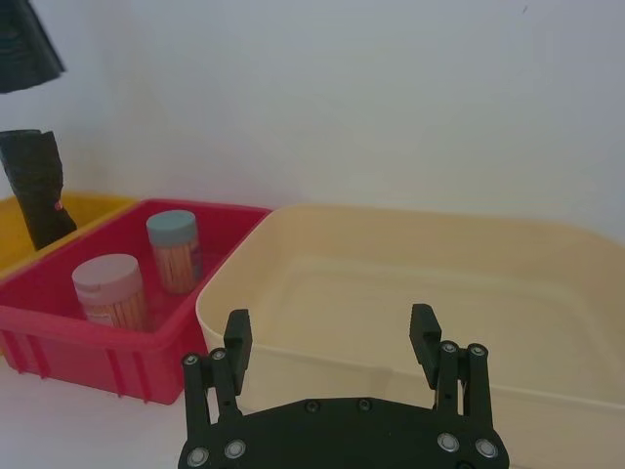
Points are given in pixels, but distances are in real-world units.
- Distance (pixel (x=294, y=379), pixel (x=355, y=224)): 26 cm
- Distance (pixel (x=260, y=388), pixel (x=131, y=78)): 41 cm
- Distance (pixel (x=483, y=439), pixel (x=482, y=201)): 36 cm
